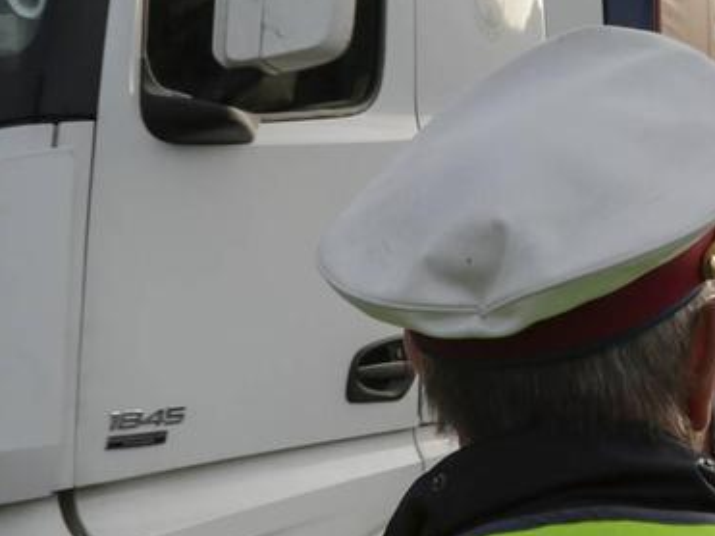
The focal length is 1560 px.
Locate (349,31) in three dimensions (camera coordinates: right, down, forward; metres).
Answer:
(-0.01, -0.40, 2.68)

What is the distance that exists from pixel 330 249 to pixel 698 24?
11.8 ft

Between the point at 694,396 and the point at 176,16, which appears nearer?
the point at 694,396

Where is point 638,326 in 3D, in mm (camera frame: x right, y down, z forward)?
(236, 49, 1297)

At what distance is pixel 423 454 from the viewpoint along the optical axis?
327 cm

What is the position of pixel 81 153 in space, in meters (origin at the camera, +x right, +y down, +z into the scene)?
(-0.44, -0.19, 2.68)

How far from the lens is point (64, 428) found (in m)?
2.57

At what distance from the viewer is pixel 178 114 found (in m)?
2.80

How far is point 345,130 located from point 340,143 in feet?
0.14

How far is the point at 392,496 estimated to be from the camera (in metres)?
3.14

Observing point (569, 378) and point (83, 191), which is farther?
point (83, 191)

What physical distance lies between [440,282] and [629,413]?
21cm

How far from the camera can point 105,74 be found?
2.74 m

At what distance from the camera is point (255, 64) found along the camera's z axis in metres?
2.73

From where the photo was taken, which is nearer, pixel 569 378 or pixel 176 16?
pixel 569 378

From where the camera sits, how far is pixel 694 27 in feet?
15.4

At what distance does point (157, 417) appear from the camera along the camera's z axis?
2738mm

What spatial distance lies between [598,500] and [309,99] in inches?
76.4

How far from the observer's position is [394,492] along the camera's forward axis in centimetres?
315

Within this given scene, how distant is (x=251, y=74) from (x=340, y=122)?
11.4 inches

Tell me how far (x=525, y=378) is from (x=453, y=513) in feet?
0.43
